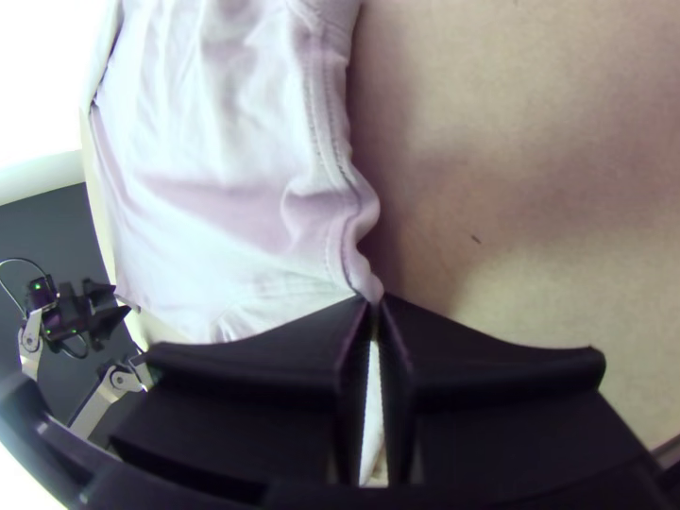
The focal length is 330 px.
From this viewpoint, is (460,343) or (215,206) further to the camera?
(215,206)

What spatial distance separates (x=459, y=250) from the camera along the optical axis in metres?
0.110

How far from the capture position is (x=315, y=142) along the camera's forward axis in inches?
4.71

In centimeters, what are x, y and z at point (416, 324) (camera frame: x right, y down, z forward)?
(1.7, 1.6, 7.1)

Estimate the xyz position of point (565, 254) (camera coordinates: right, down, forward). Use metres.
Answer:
(0.072, 0.002, 0.086)

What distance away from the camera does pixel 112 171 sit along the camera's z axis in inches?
14.21

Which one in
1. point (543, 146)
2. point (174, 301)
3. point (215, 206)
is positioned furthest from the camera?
point (174, 301)

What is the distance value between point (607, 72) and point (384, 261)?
0.107 m

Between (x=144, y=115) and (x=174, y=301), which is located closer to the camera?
(x=144, y=115)

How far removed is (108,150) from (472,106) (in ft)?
1.585

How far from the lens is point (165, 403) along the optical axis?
1.57 inches

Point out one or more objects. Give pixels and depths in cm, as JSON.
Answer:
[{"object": "shirt", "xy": [236, 189], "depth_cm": 17.1}]

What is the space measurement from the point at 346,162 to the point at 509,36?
0.073 meters

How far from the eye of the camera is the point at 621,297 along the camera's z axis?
0.251 feet

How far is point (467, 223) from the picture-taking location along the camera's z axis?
10.5 centimetres

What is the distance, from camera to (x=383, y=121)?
111 mm

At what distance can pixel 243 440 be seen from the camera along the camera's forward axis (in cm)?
3.5

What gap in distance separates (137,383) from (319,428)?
680mm
